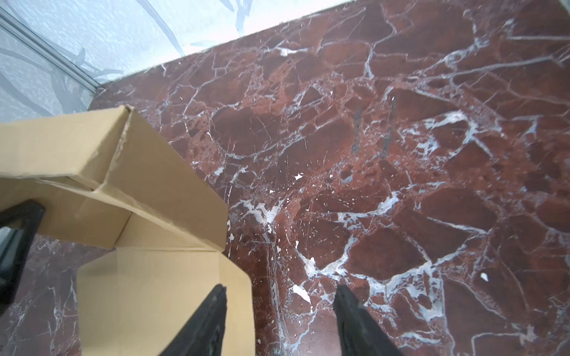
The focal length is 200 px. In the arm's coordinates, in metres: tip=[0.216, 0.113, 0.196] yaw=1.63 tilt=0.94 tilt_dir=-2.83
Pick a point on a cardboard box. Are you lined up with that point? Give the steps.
Cardboard box: at (117, 189)
Going straight down, the gripper lands at: (326, 285)
Offset right in the picture ≈ -0.080 m
Offset up in the picture ≈ 0.046 m
Picture right, in the arm's axes = (cos(yaw), sin(yaw)) = (cos(1.63), sin(1.63)) = (-0.059, 0.998)
Picture up, in the arm's axes = (-sin(yaw), cos(yaw)) = (-0.998, -0.059)
Move = offset right × picture right + offset up × picture up = -0.080 × (-0.059, 0.998) + 0.046 × (-0.998, -0.059) = (-0.041, -0.083) m
Target = tip + move = (0.216, 0.113) + (-0.041, -0.083) = (0.175, 0.030) m
Length of the move = √((-0.041)² + (-0.083)²) = 0.093 m
Lined up (within 0.02 m)? 0.093 ≥ 0.02, so no
